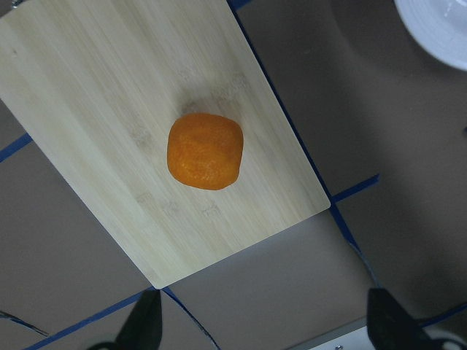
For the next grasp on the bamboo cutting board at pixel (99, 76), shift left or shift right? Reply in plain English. To center on the bamboo cutting board at pixel (99, 76), the arm must translate left.
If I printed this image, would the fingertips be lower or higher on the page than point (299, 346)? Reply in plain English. The fingertips are higher in the image.
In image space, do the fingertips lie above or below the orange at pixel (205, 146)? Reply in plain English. In the photo, the fingertips are below the orange at pixel (205, 146).
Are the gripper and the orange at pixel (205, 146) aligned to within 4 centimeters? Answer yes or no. No
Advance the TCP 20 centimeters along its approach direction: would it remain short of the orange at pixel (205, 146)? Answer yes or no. No
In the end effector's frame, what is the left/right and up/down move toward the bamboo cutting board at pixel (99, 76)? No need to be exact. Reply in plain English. The sideways and vertical offset from the gripper's axis to the bamboo cutting board at pixel (99, 76) is 5 inches left and 5 inches up.
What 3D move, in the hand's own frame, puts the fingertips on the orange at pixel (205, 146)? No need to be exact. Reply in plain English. The fingertips will meet the orange at pixel (205, 146) after a gripper-frame move of 1 inch left, 3 inches up and 4 inches forward.
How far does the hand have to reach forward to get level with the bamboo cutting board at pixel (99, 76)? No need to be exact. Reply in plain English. The bamboo cutting board at pixel (99, 76) lies ahead of the gripper tips, along the gripper axis, by 6 inches.
